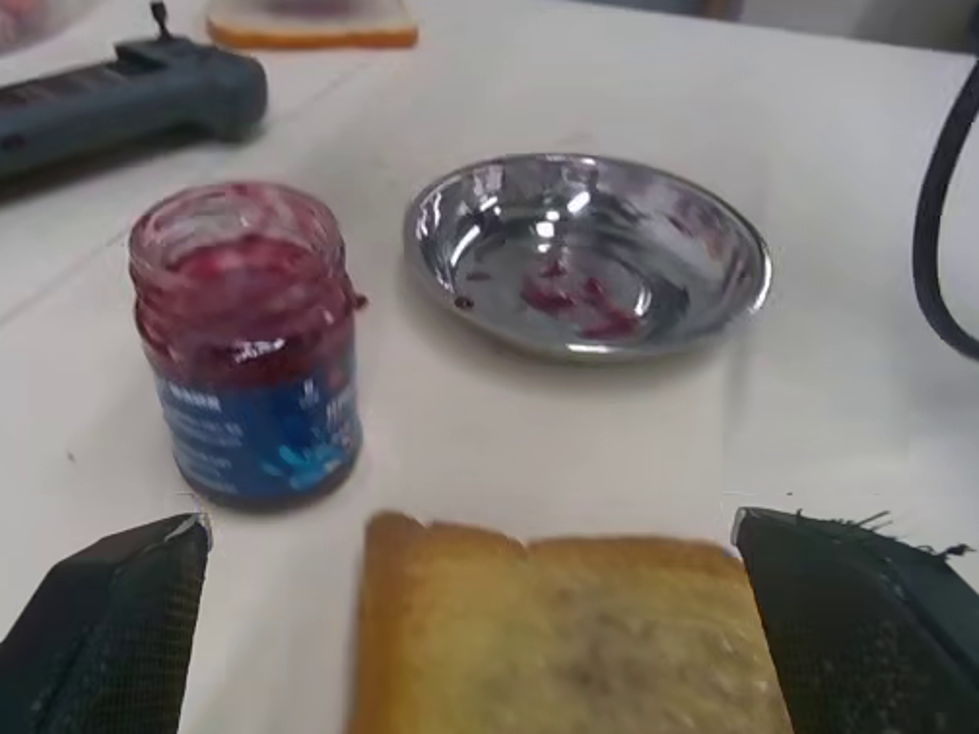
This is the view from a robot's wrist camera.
If the jam jar at (245, 298) were pushed directly toward the centre of the photo, which way would it move in the image, left or right?
[a] left
[b] right
[b] right
To tow the jam jar at (245, 298) closer to the centre of the photo, which side of it should the rope be tied to, left or right?
[a] right
[b] left
[a] right
